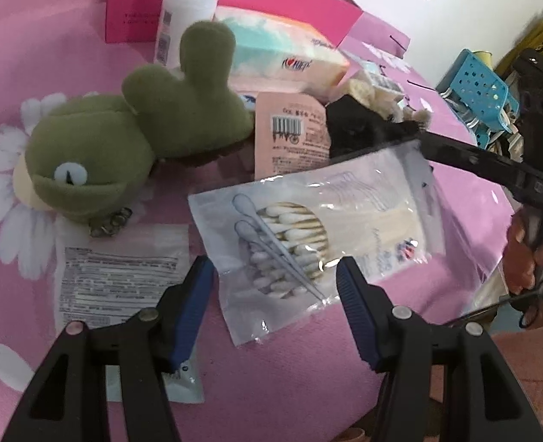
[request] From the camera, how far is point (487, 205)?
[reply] 31.4 cm
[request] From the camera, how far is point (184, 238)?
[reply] 13.7 cm
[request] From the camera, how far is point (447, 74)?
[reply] 68.5 cm
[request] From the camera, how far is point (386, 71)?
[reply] 37.3 cm
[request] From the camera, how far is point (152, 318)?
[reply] 7.4 cm
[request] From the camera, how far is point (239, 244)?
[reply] 12.3 cm
